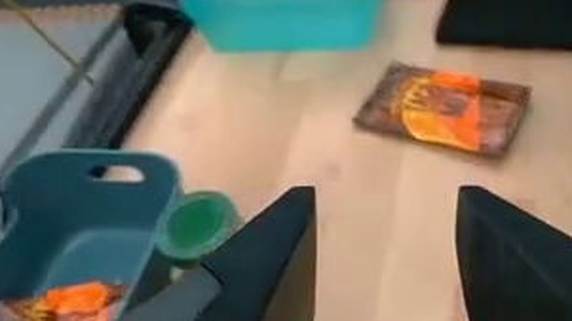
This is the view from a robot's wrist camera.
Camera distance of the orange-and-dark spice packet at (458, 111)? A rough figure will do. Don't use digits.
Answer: forty-eight centimetres
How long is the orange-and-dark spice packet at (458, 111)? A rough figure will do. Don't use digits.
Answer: twelve centimetres
